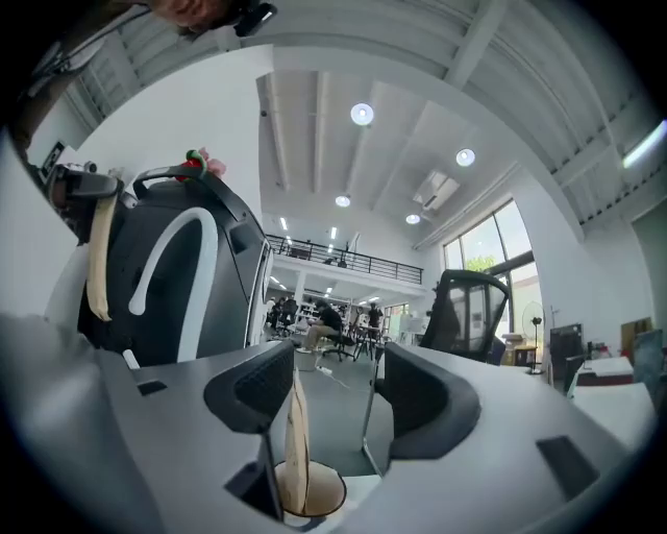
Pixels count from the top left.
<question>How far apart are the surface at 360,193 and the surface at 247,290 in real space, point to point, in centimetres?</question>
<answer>689.9 cm</answer>
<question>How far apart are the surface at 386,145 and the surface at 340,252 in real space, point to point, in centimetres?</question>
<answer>464.7 cm</answer>
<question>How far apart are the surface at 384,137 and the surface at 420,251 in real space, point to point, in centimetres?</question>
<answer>519.4 cm</answer>
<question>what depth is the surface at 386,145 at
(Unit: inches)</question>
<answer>164.5 in</answer>
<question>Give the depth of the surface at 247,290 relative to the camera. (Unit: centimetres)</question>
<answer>54.7 cm</answer>
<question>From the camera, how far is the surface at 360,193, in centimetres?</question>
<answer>642.4 cm</answer>
